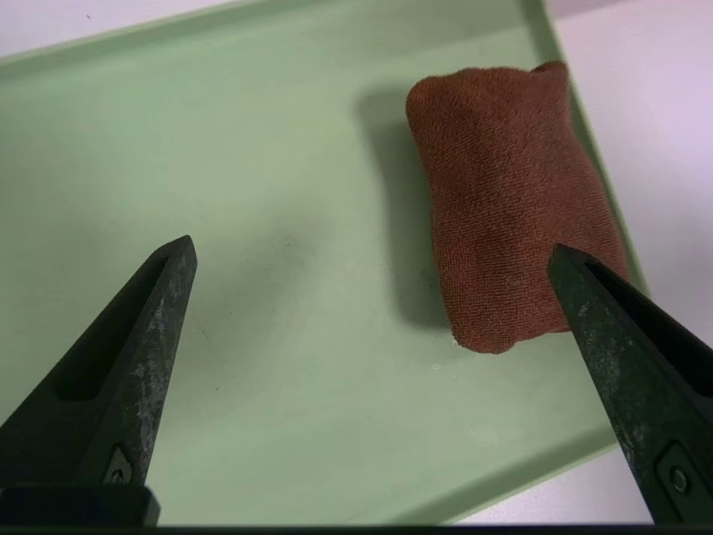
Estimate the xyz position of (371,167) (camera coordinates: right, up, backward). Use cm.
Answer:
(0.7, 5.1, -24.6)

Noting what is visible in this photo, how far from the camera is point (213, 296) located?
0.740 feet

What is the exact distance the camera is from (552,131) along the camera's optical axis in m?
0.196

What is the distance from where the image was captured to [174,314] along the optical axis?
10.6 centimetres

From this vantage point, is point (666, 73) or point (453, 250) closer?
point (453, 250)

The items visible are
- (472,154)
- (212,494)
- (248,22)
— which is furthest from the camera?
(248,22)

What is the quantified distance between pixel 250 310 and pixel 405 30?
16.9 centimetres

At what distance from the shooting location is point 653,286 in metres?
0.274

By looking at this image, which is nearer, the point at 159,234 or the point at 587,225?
the point at 587,225

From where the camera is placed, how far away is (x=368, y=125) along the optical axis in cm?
24.8

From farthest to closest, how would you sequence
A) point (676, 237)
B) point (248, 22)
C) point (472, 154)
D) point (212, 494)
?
point (676, 237) > point (248, 22) > point (212, 494) > point (472, 154)

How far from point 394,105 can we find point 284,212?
82 millimetres

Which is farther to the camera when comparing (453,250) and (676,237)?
(676,237)

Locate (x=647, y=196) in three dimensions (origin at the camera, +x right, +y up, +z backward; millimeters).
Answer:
(165, 40, -278)

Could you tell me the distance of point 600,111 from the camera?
0.910 feet

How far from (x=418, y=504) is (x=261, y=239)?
5.96 inches

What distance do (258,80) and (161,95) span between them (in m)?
0.048

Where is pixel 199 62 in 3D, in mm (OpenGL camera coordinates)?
(-78, 102, -234)

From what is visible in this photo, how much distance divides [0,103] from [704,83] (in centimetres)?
38.2

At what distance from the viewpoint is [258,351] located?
0.227 meters

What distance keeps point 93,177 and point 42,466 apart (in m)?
0.190

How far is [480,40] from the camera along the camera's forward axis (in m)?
0.265

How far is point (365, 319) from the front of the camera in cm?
23.9
